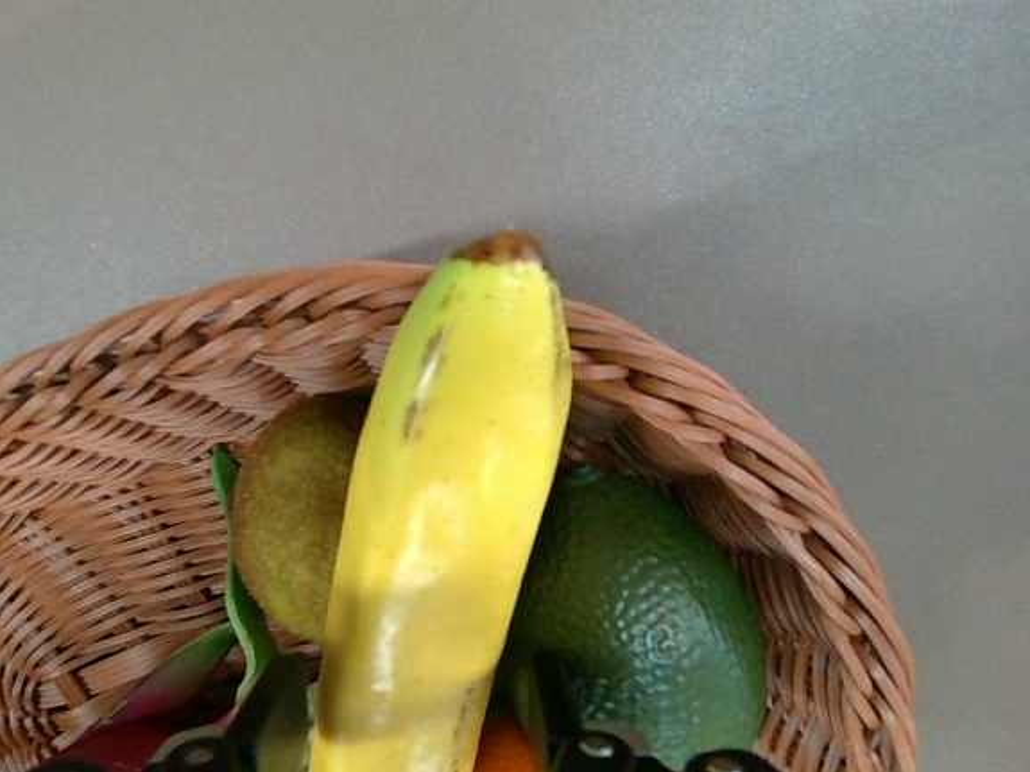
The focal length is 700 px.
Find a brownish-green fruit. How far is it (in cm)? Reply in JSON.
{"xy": [287, 511], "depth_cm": 16.8}
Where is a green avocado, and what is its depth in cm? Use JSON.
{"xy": [643, 608], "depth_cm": 15.2}
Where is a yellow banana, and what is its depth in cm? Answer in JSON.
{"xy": [437, 536], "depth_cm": 12.2}
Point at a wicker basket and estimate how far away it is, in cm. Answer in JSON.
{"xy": [43, 468], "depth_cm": 19.5}
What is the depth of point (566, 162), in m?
0.190
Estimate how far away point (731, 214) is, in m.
0.190
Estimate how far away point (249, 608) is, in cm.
19.4
